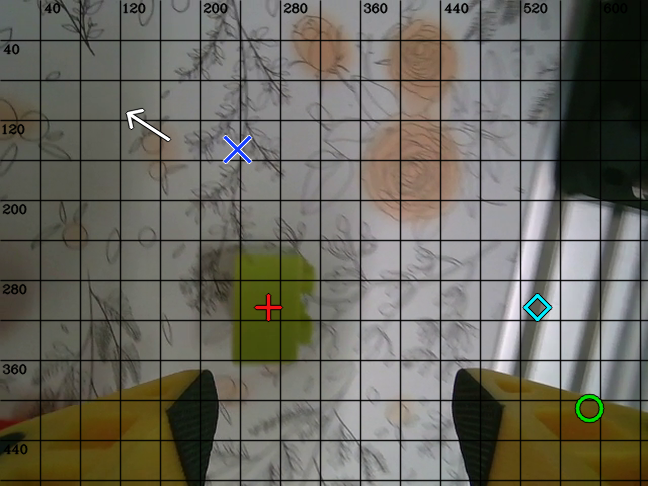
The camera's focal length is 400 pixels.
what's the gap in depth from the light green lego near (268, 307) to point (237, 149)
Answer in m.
The gap is 0.026 metres.
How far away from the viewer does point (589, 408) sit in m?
The depth is 0.068 metres.
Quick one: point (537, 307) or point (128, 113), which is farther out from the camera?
Point (537, 307) sits farther back.
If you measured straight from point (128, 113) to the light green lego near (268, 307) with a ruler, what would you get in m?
I'd say 0.081 metres.
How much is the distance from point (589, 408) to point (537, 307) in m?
About 0.104 metres.
